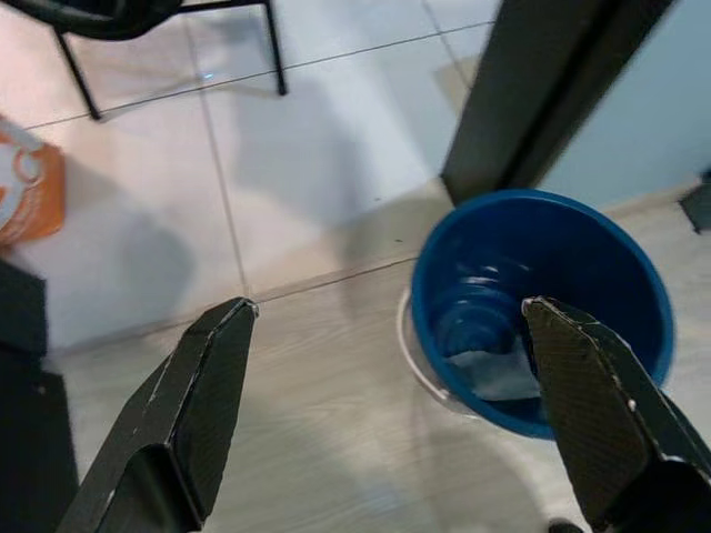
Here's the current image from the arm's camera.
The estimated depth of the spot at (423, 50) from the camera is 104.1 centimetres.
Of the spot at (657, 203) and the spot at (670, 430), the camera is farther from the spot at (657, 203).
The spot at (187, 142) and the spot at (596, 21) differ in depth, and the closer of them is the spot at (596, 21).
Along the camera's viewing axis, the spot at (248, 40) is 104.4 centimetres out.
The depth of the spot at (200, 160) is 92.5 centimetres.
The estimated distance from the spot at (248, 40) to the spot at (670, 430) is 116.4 centimetres.
